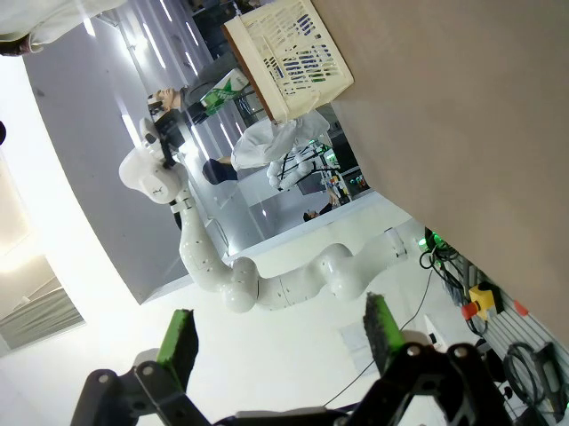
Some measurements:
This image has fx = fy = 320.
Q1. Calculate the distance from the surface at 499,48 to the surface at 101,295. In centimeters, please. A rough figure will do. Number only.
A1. 258

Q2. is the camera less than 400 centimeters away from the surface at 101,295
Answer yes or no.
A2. yes

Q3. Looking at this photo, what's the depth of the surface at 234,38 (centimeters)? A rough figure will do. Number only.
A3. 60

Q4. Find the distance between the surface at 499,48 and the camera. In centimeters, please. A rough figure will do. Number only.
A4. 19

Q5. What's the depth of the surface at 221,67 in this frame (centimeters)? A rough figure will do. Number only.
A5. 175

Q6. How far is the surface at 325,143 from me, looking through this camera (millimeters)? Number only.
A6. 3090

